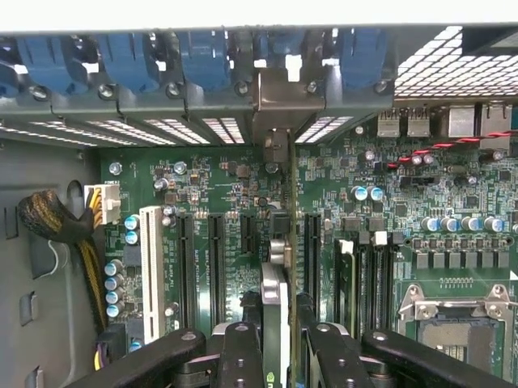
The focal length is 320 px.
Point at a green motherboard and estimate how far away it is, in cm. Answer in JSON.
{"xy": [371, 286], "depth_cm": 20.7}
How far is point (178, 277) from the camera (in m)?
0.209
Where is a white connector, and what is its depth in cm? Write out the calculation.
Location: (110, 191)
Opposite edges: (101, 184), (101, 224)
Apparent size = 224 − 184 = 40 px
Physical size ≈ 2.3 cm
Distance = focal length × physical size / apparent size = 320 × 2.3 / 40 = 18.4 cm
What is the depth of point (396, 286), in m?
0.208
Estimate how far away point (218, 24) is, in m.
0.053
